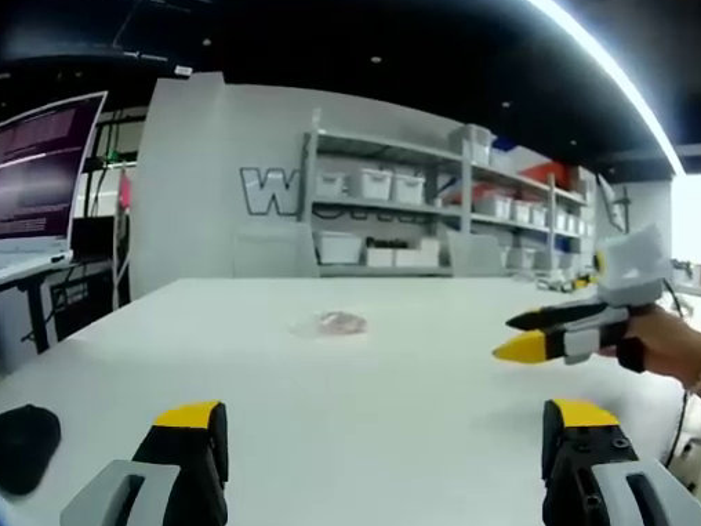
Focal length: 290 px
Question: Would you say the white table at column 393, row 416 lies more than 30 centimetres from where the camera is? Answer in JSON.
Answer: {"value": false}

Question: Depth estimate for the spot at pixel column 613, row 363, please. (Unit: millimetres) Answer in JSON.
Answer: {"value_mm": 283}

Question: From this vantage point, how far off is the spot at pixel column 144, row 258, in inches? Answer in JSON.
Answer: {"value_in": 103.1}

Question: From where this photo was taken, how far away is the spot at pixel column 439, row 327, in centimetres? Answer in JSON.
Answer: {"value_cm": 53.3}

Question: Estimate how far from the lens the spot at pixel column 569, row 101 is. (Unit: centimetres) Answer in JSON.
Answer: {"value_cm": 264.1}

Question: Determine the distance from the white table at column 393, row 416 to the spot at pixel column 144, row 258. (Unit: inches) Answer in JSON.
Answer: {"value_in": 130.9}

